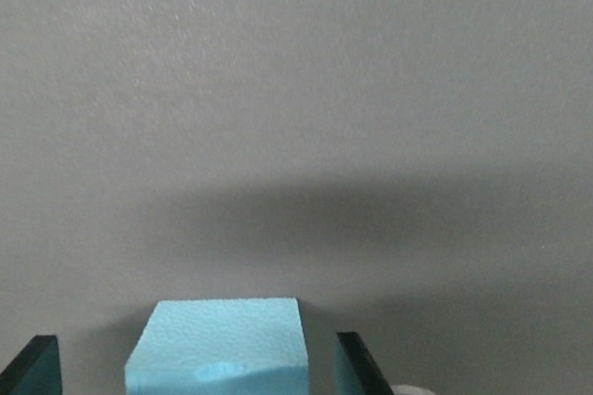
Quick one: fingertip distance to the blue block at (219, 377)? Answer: The fingertips are 31 millimetres from the blue block at (219, 377).
